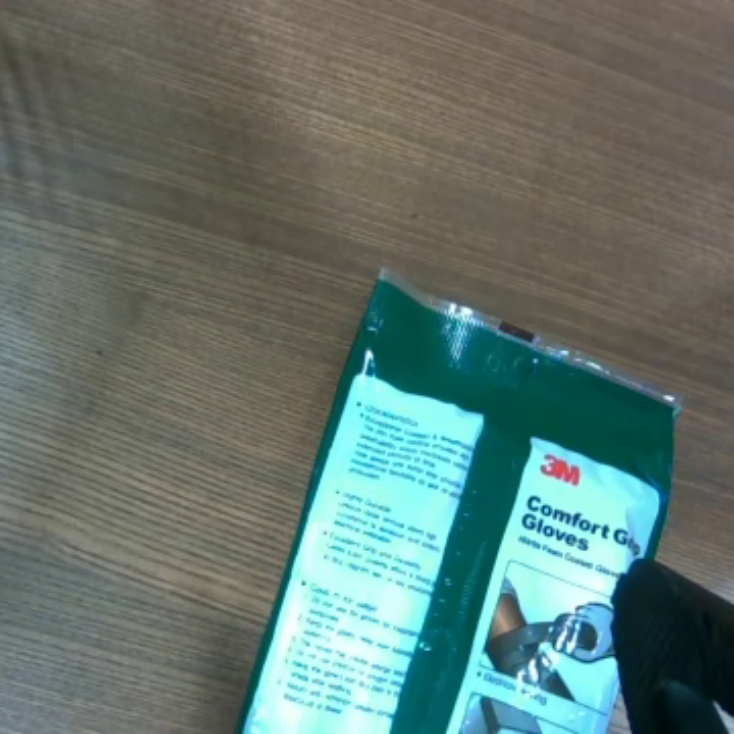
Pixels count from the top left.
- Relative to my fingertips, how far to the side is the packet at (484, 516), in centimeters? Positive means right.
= 7.7
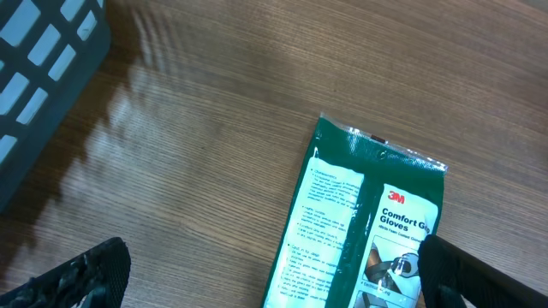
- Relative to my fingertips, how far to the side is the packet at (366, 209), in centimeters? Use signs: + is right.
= 7.9
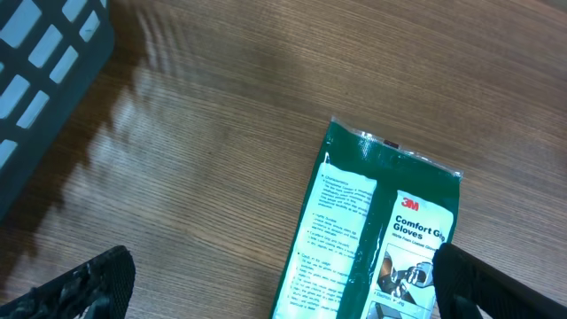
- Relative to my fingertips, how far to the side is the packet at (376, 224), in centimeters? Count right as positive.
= 7.7
